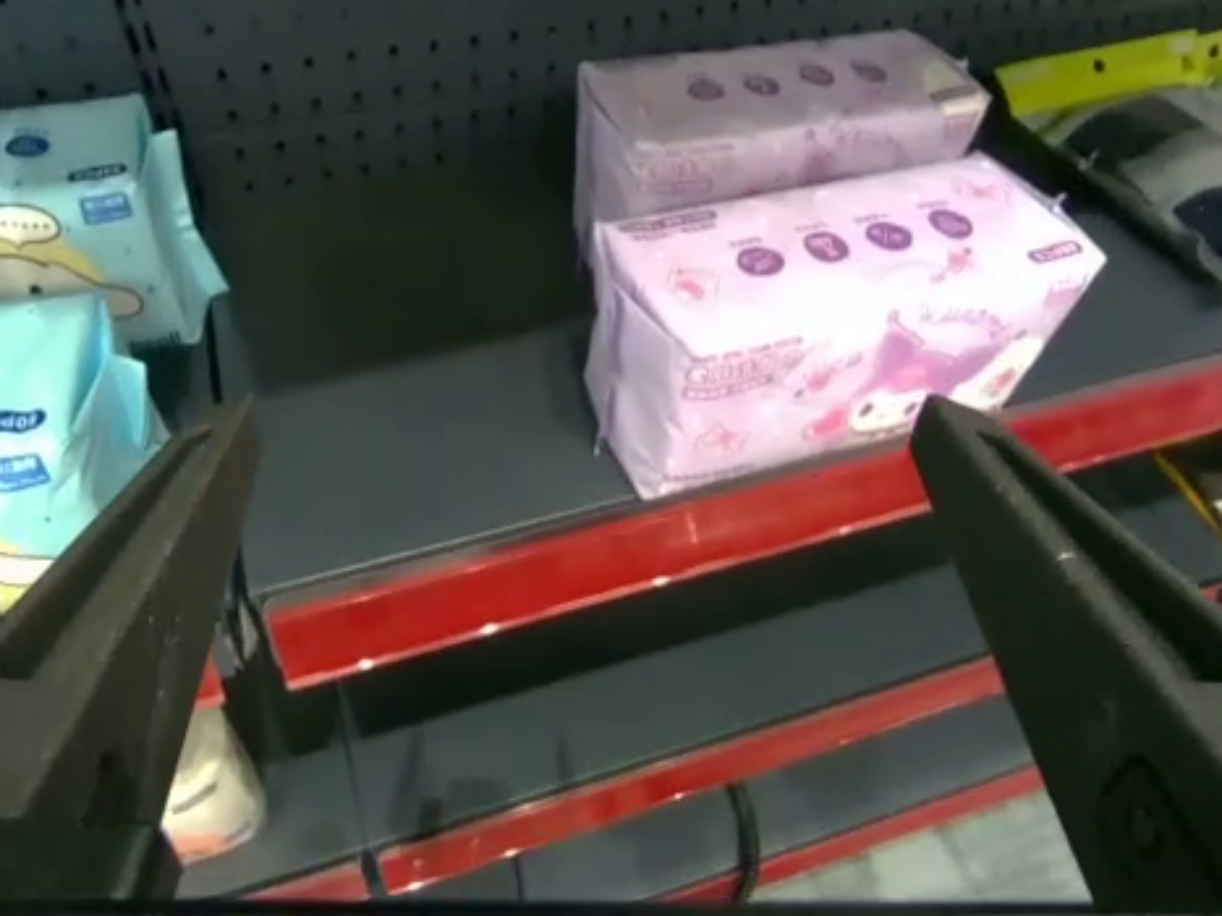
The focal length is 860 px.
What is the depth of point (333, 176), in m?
0.55
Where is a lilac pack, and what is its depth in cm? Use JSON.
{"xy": [822, 302], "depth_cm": 34.9}
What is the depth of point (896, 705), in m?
0.82
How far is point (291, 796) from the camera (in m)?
0.71
